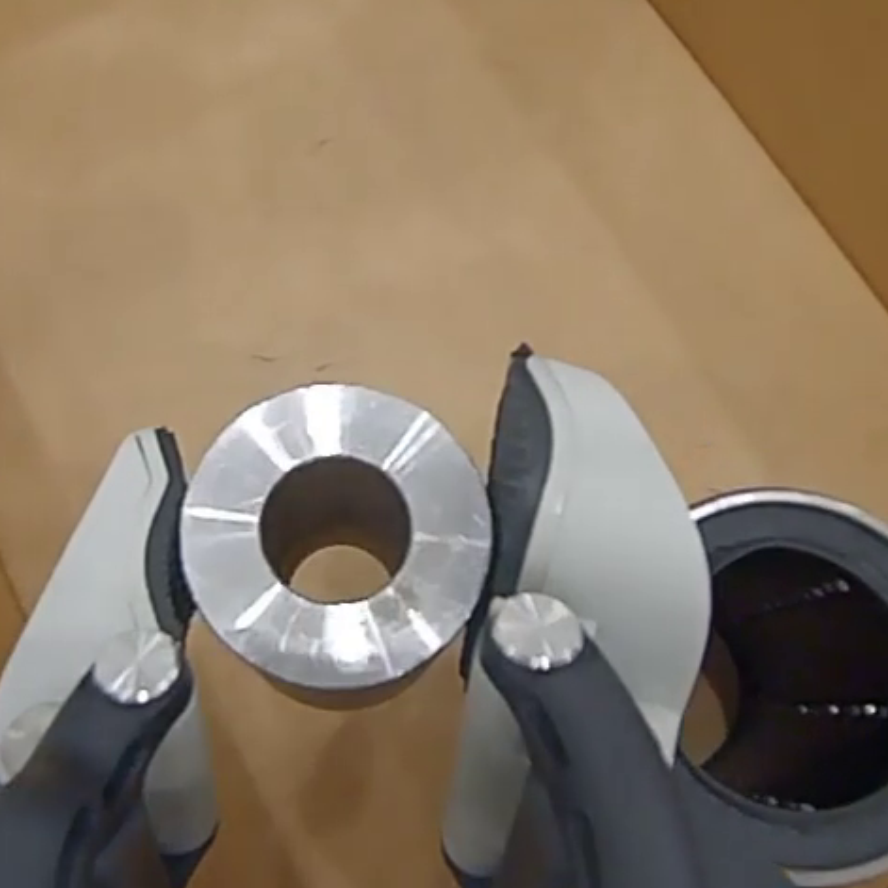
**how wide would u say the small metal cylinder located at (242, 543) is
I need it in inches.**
1.5 inches.

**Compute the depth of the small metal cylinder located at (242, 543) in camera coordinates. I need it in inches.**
4.2 inches.

